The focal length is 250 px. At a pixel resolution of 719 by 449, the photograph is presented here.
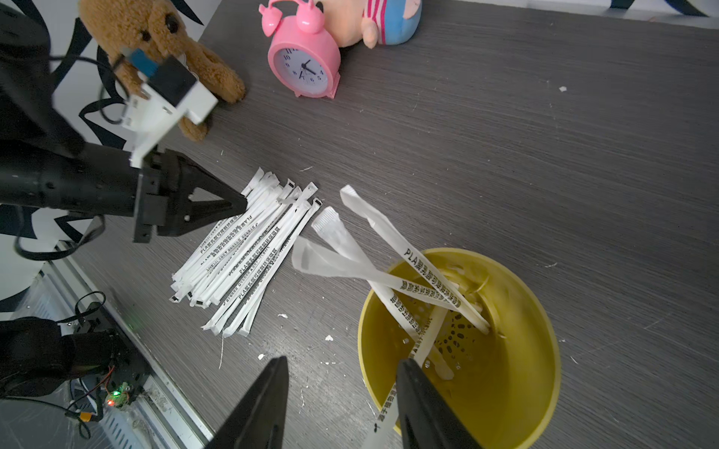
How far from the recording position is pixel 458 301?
0.623ft

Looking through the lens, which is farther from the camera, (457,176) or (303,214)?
(303,214)

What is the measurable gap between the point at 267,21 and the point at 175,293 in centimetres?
40.4

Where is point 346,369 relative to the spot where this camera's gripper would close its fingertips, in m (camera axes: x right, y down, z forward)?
(0.000, 0.117, 0.222)

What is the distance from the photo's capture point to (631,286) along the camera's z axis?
25.2cm

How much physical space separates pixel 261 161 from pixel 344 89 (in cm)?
18.3

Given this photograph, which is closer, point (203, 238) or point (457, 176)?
point (457, 176)

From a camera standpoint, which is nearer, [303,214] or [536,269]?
[536,269]

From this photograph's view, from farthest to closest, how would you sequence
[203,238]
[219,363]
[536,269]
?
[203,238]
[219,363]
[536,269]

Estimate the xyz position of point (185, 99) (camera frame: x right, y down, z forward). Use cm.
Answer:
(-14.0, -10.3, 21.9)

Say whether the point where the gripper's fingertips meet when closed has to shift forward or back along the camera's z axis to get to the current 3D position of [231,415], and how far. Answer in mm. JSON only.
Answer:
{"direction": "back", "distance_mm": 29}

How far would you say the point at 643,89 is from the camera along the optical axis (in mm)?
290

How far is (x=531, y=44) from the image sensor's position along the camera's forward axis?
34.2cm

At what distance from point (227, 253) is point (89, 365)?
0.877 feet

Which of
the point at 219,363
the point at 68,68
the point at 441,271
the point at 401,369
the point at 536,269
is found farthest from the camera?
the point at 68,68

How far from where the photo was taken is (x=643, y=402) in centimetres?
23.1

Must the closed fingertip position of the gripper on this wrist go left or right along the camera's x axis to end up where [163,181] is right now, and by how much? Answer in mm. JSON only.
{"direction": "left", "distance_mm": 173}

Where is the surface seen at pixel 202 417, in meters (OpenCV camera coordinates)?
(-0.207, 0.258, 0.364)

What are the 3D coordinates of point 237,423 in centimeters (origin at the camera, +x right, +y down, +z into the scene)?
(-2.7, 4.6, 6.3)

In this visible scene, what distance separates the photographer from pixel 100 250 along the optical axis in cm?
52.4

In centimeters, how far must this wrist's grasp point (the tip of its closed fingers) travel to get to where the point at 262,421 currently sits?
3.5

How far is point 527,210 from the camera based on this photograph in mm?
297

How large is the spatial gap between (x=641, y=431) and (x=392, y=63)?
0.49 metres

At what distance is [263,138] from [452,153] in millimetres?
318

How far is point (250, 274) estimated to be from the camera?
1.275 ft

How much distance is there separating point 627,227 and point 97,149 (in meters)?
0.52

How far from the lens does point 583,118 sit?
30.1 cm
